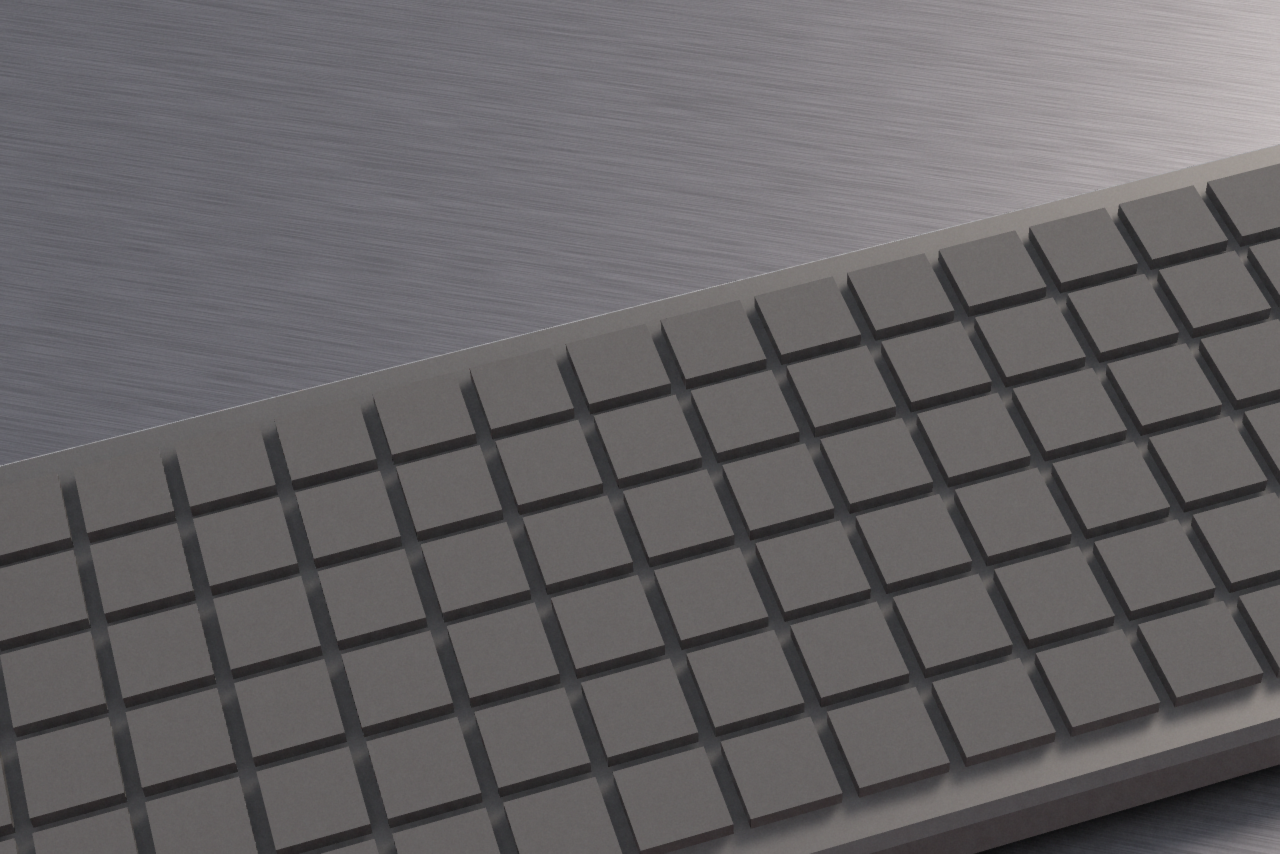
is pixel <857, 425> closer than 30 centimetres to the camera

no

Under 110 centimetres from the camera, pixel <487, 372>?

yes

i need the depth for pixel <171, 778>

Depth: 44.4 centimetres.

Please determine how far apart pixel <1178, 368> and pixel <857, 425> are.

It comes to 6.1 centimetres.

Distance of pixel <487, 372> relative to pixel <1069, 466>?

Estimated: 11.0 centimetres.

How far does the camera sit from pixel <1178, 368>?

49.4 centimetres, roughly.

